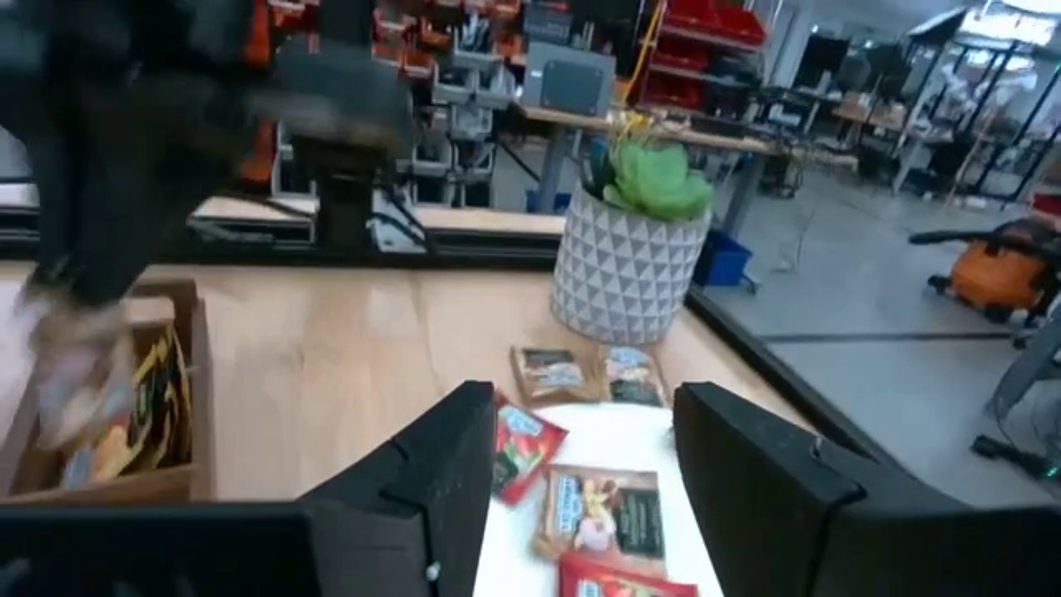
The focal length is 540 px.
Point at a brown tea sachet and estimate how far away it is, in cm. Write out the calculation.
Pixel: (602, 516)
Opposite edges: (541, 514), (662, 525)
Span in the image = √((662 − 541)² + (525 − 514)²) = 121 px
Actual span ≈ 7.1 cm
Depth = focal length × actual span ÷ span in the image = 540 × 7.1 ÷ 121 = 31.7 cm
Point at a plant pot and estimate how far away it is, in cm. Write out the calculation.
Pixel: (627, 254)
Opposite edges: (557, 261), (688, 284)
Span in the image = √((688 − 557)² + (284 − 261)²) = 133 px
Actual span ≈ 12.1 cm
Depth = focal length × actual span ÷ span in the image = 540 × 12.1 ÷ 133 = 49.1 cm
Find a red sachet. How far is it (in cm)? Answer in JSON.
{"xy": [528, 440], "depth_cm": 35.4}
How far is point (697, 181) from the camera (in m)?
0.462
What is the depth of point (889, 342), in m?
2.572
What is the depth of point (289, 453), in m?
0.322
